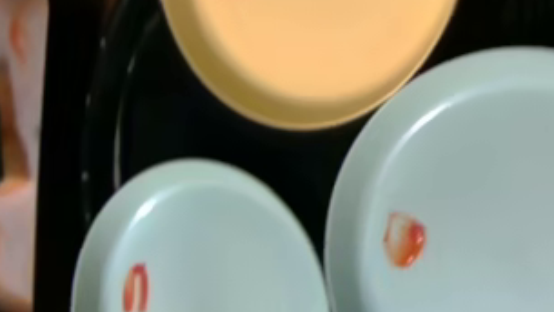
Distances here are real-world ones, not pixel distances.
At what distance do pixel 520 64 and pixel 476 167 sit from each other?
5.3 cm

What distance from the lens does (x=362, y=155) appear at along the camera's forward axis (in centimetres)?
29.2

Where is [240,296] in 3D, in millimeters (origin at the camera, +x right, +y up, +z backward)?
(-21, -83, -350)

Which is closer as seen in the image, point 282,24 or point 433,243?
point 433,243

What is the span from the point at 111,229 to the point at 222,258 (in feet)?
0.272

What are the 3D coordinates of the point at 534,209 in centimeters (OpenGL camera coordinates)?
(11.4, -2.4, -25.2)

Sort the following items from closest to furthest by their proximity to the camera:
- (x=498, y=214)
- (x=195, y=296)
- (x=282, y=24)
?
(x=498, y=214) → (x=282, y=24) → (x=195, y=296)

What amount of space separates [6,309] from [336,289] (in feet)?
1.059

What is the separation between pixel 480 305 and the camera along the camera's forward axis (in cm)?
26.8

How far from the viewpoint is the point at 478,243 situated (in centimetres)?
26.8

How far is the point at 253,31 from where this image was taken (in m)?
0.338

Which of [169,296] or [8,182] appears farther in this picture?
[8,182]

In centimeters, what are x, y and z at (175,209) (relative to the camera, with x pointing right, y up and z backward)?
(-6.2, -3.4, -37.5)

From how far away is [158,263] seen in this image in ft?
1.264

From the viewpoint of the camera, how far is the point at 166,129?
39.2cm

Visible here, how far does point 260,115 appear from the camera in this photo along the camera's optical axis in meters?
0.326

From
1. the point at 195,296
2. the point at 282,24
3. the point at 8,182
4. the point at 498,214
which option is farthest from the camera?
the point at 8,182

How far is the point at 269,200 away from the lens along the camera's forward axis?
0.325m

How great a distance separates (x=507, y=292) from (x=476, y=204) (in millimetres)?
43

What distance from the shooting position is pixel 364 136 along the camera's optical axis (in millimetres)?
288

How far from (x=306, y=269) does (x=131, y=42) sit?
194 millimetres

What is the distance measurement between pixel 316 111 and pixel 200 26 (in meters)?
0.093

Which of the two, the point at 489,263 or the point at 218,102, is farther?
the point at 218,102
